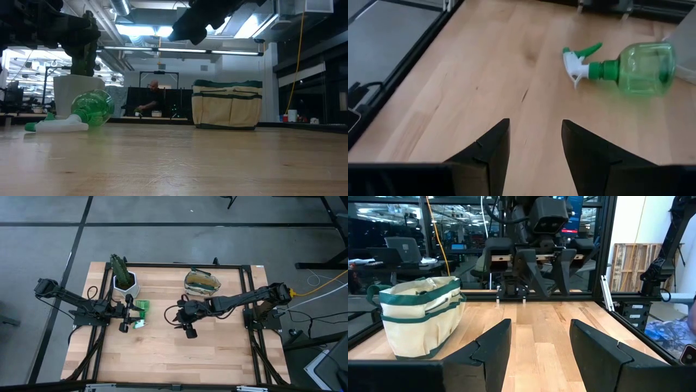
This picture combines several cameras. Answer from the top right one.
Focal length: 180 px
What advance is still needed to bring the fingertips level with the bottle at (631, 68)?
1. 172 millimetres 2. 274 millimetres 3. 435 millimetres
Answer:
1
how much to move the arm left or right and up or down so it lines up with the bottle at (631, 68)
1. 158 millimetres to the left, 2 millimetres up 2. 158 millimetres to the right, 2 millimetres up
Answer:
2
